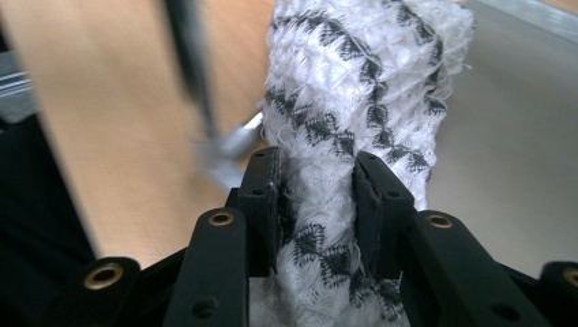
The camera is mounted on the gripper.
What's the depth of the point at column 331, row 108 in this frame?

3.3 inches.

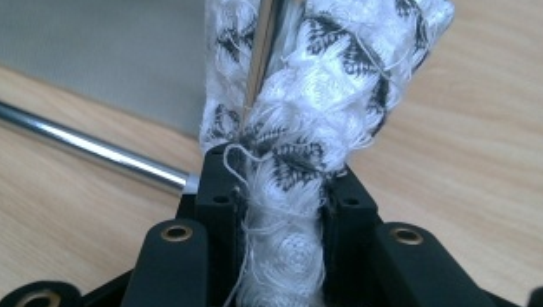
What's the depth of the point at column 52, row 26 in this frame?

7.9 inches.

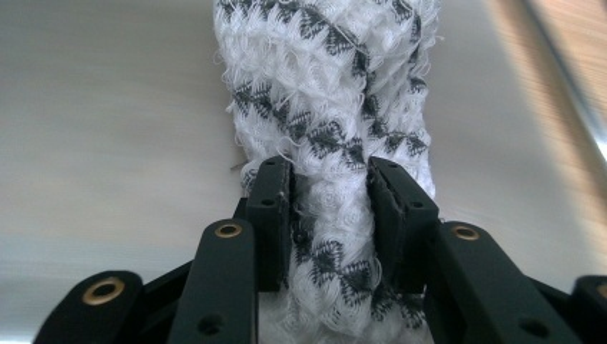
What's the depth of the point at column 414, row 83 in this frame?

4.2 inches.

